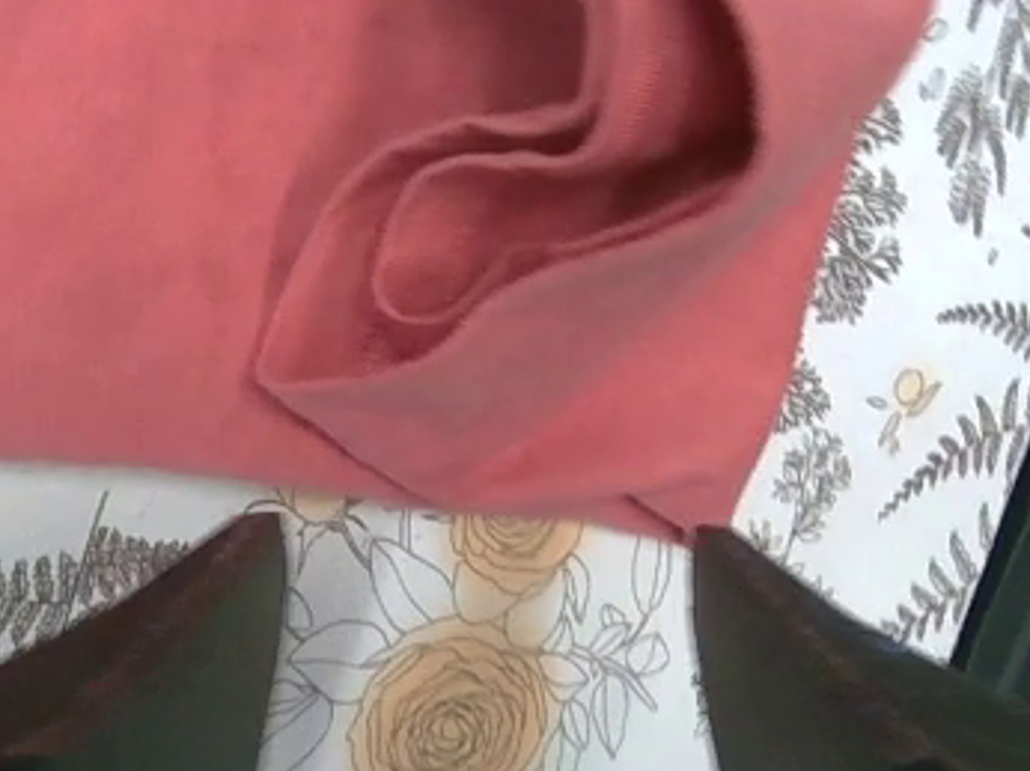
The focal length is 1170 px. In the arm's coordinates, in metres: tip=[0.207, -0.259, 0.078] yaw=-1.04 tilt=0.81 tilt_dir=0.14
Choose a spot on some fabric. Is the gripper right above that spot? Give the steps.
Fabric: at (284, 81)
Where the gripper would land: (387, 483)
Gap right in the picture ~ -0.014 m
Gap up in the picture ~ 0.063 m
Picture right, in the arm's axes = (cos(yaw), sin(yaw)) = (cos(-1.04), sin(-1.04)) = (0.506, -0.862)
Picture up, in the arm's axes = (-sin(yaw), cos(yaw)) = (0.862, 0.506)
Move = gap right * picture right + gap up * picture up = -0.014 * (0.506, -0.862) + 0.063 * (0.862, 0.506) = (0.047, 0.044) m
Target = tip + move = (0.207, -0.259) + (0.047, 0.044) = (0.254, -0.215) m
Length of the move = sqrt(0.047**2 + 0.044**2) = 0.064 m
Lined up (within 0.02 m)? 0.064 >= 0.02, so no
